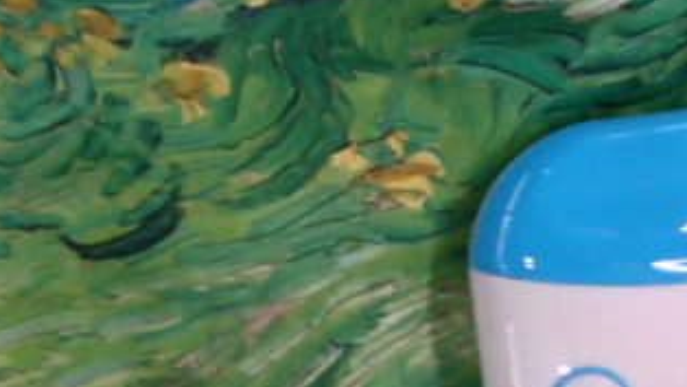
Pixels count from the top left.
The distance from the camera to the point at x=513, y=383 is 0.321 metres.
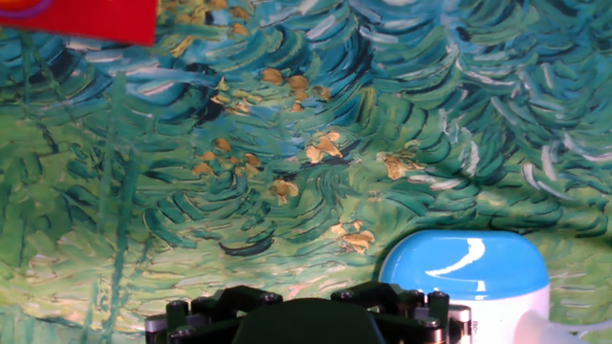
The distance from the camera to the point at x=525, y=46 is 0.391 metres.
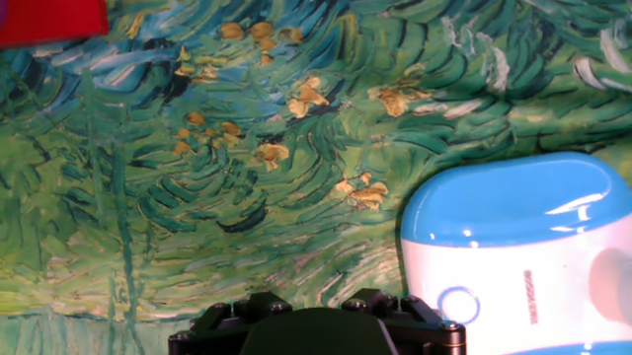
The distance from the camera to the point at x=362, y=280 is 0.328 metres.
